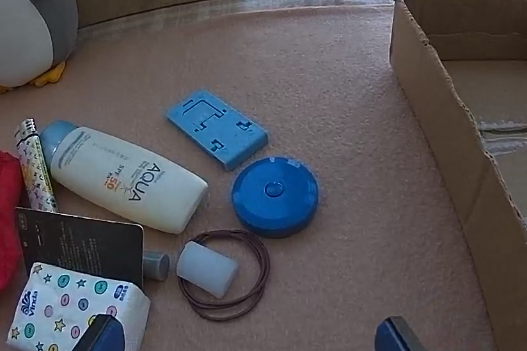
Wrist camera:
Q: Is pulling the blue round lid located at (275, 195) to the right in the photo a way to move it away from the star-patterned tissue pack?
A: Yes
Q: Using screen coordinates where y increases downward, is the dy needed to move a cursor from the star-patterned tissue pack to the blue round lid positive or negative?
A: Negative
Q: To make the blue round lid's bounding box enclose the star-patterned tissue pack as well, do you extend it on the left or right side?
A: Left
